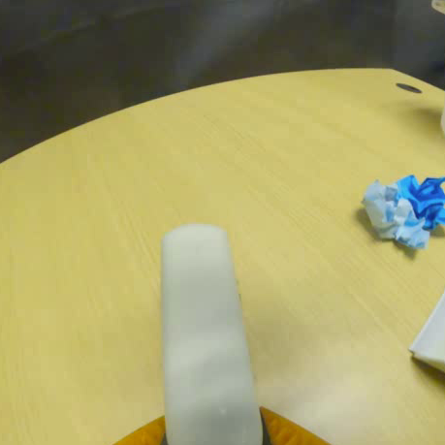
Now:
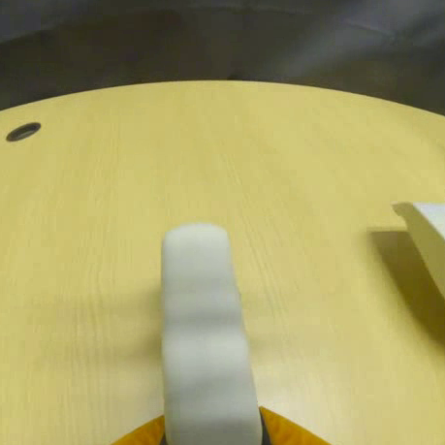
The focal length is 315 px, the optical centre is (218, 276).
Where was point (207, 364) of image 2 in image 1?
moved
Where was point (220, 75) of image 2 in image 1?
[107, 107]
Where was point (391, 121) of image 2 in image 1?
[316, 93]
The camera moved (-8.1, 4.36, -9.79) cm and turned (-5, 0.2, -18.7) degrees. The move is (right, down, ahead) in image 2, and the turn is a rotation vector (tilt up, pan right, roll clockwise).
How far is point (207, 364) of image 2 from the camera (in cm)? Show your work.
Same point in image 1: it moved, so can't triangulate
Estimated depth ≈ 12.3 cm
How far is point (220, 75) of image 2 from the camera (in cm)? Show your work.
Same point in image 1: (107, 107)
Lens distortion: too large to triangulate
Estimated depth ≈ 54.2 cm
